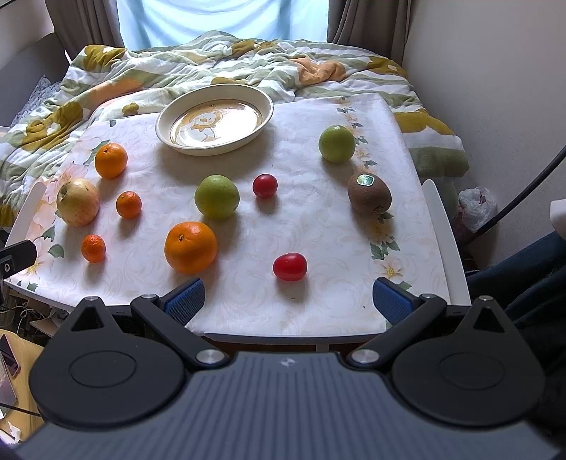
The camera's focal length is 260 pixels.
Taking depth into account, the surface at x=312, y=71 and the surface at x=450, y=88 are 564 millimetres apart.
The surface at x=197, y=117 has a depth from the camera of 432 millimetres.
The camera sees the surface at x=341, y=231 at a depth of 311 millimetres.
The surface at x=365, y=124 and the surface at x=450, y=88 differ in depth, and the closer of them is the surface at x=365, y=124.
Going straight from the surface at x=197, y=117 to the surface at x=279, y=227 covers 272 millimetres.
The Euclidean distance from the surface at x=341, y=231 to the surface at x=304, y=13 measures 1528 millimetres.
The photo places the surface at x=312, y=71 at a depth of 884 millimetres.
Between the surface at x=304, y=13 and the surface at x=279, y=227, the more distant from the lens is the surface at x=304, y=13.
